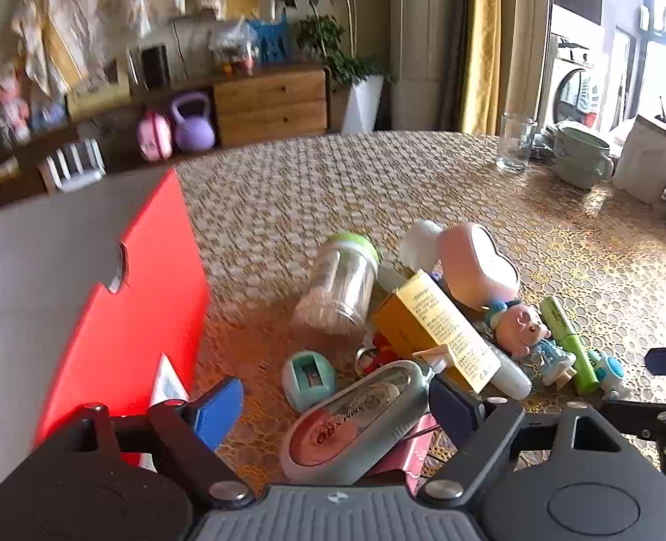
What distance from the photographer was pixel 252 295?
0.926 feet

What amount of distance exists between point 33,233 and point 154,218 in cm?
14.9

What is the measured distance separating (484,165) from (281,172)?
0.952 feet

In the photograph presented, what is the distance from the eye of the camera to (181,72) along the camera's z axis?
5.020 ft

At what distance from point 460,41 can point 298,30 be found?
2.576 feet

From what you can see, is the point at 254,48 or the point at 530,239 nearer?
the point at 530,239

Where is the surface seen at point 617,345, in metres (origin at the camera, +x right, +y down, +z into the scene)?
(0.226, 0.056, 0.224)

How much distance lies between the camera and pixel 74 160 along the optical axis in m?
1.381

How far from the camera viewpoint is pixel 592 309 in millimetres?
258

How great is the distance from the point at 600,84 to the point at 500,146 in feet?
7.165

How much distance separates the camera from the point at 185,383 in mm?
205

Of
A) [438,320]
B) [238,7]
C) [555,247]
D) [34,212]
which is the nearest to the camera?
[438,320]

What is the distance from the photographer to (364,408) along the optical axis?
0.130 metres

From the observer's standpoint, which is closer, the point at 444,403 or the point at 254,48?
the point at 444,403

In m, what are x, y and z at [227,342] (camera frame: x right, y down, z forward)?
(-0.073, 0.049, 0.244)

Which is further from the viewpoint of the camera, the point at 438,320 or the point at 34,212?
the point at 34,212

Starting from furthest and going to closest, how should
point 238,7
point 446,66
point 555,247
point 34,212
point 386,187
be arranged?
point 446,66 > point 238,7 > point 386,187 > point 555,247 > point 34,212

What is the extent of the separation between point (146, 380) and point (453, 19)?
1.847 meters

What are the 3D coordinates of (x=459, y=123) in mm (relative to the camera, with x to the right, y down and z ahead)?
(596, -705, 1579)

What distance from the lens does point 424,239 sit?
26.7 centimetres

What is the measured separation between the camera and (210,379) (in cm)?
21.9

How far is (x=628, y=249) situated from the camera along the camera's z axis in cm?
33.0

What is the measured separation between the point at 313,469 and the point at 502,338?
159 mm
